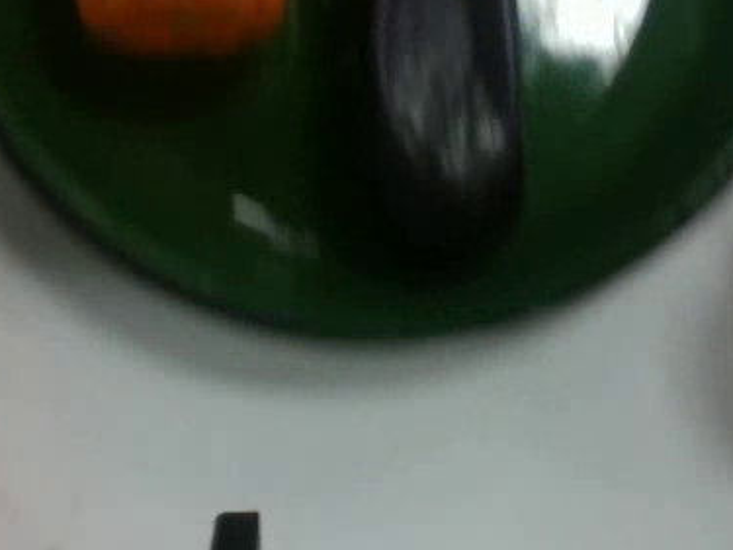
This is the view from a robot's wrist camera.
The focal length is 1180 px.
Question: Tell me the distance between point column 640, row 490 and point column 511, row 220. Measure in inches. Reply in plain English.
Answer: About 3.2 in.

Question: Estimate the camera's range to point column 511, row 220. Measure in inches. Reply in plain English.
Answer: 11.1 in or so.

Question: Give me the depth of point column 640, row 490. Measure in inches. Reply in plain English.
Answer: The camera is 12.1 in from point column 640, row 490.

Question: Could you work out the distance between point column 522, row 537 and point column 577, row 69 in inches? Reply in plain English.
Answer: I'd say 4.8 in.

Question: please estimate depth for point column 565, row 79
Measure in inches. Reply in plain English.
Answer: Looks like 12.4 in.

Question: From where this photo was taken, how far away is point column 73, row 261 in inches? Reply in plain English.
Answer: Somewhere near 12.1 in.

